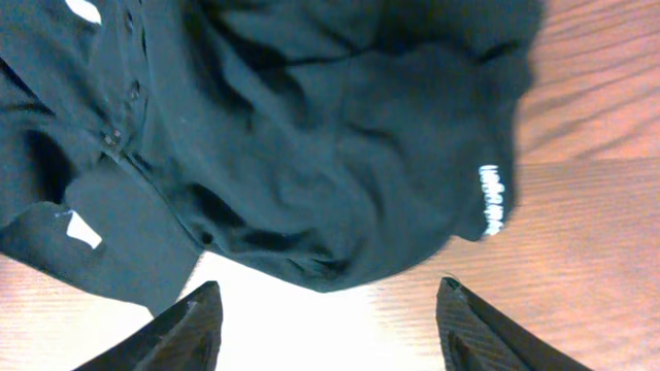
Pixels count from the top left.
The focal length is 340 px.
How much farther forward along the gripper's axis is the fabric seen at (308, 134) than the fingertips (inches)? About 5.1 inches, forward only.
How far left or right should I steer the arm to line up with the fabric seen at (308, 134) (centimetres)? It comes to 1.2 centimetres to the left.
